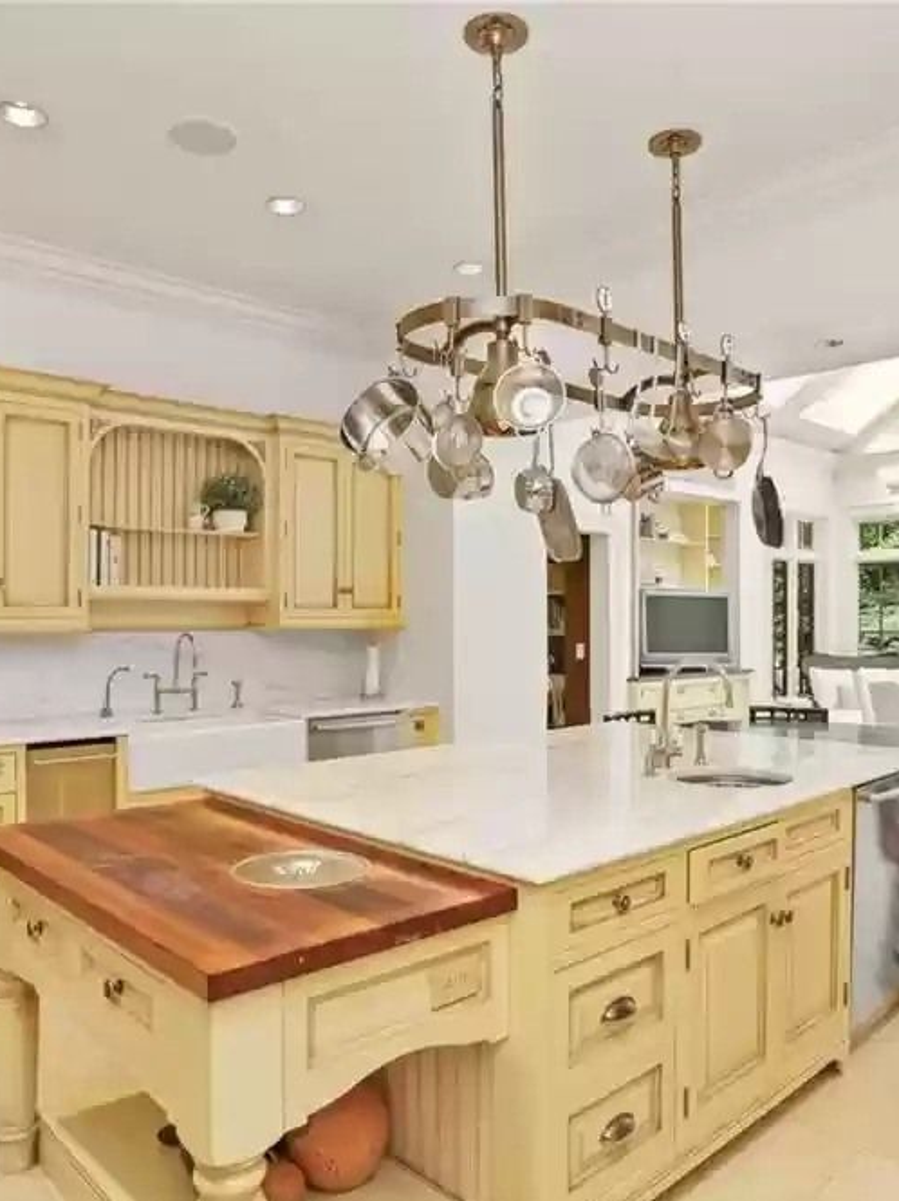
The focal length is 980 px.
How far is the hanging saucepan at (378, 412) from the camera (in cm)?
256.8
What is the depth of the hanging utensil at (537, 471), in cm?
302.9
